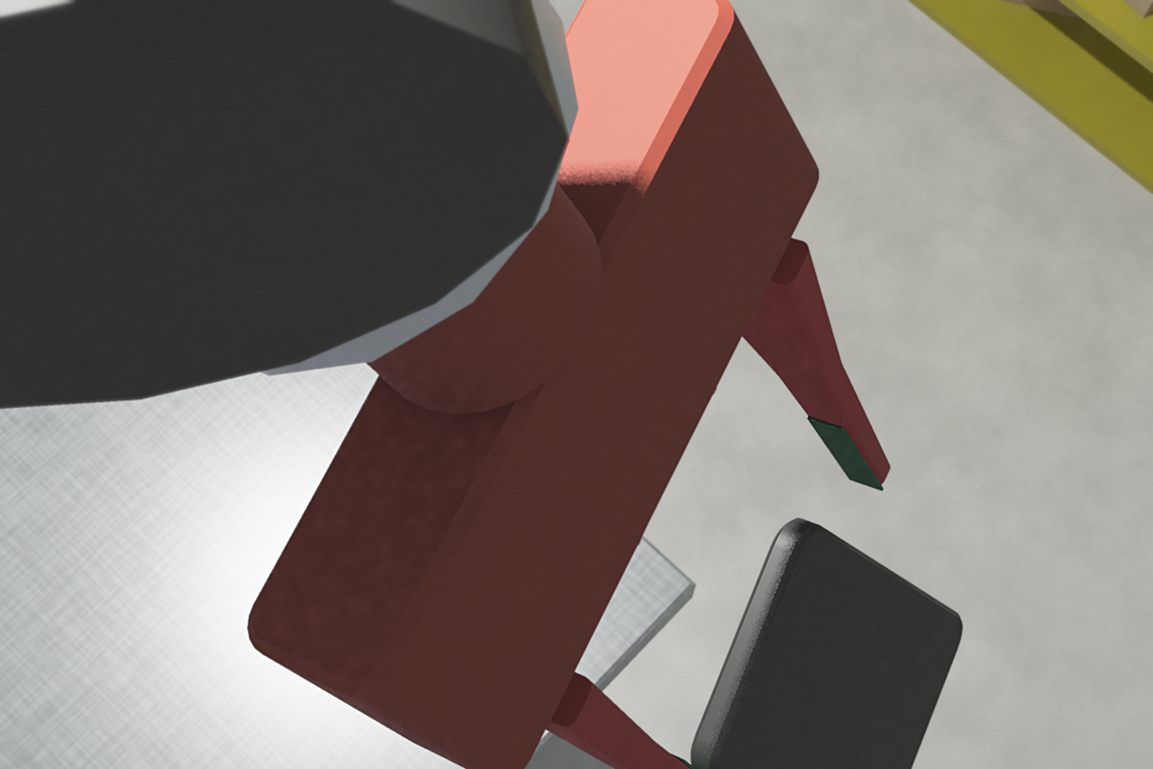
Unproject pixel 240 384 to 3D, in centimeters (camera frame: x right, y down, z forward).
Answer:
(-16.1, 0.0, 90.0)

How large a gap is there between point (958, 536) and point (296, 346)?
1.35 metres

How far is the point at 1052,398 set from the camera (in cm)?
158.7

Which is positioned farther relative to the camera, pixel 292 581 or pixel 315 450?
pixel 315 450

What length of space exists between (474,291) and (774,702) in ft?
0.77

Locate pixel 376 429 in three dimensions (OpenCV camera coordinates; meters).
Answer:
(-0.035, 0.008, 0.325)

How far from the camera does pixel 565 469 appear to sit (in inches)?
13.04

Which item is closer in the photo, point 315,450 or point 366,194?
point 366,194

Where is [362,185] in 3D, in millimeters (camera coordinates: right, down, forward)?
(-24, -22, 212)

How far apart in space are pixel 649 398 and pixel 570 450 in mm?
25

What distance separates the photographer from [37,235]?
20.4cm

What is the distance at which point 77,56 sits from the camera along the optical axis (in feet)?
0.57

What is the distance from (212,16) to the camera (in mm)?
173

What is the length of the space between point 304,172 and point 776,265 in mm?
184

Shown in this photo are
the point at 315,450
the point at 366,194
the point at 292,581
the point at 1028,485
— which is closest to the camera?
the point at 366,194

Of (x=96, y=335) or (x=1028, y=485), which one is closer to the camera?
(x=96, y=335)

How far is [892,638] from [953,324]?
1.12m

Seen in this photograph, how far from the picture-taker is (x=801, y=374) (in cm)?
43.1

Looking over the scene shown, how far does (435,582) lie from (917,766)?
1.24 m

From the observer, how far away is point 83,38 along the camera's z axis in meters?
0.17

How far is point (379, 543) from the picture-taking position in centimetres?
31.4

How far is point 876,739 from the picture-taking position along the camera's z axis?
537mm

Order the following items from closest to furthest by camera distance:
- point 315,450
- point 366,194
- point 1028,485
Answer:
point 366,194 → point 315,450 → point 1028,485
